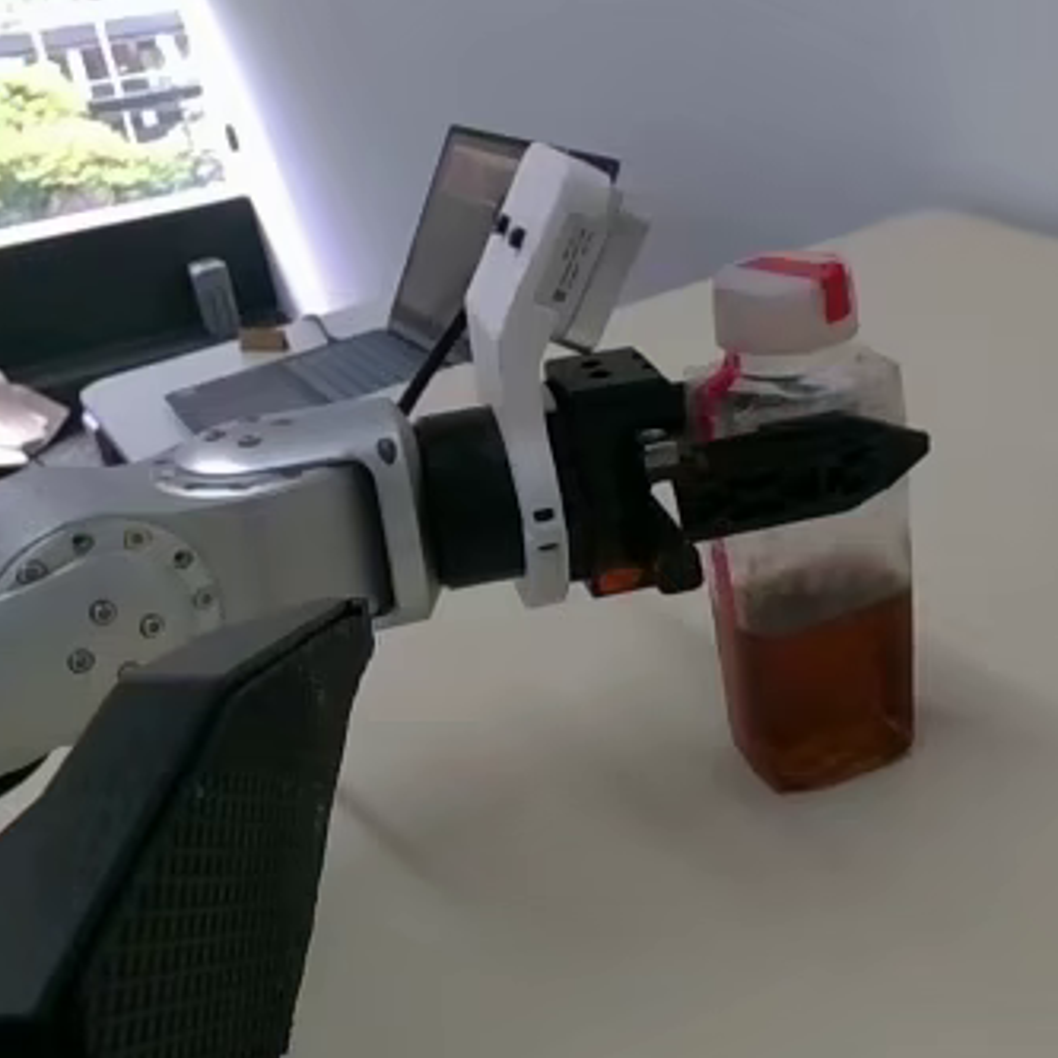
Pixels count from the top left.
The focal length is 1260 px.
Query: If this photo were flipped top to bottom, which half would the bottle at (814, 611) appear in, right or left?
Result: right
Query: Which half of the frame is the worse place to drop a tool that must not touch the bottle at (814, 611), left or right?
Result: right
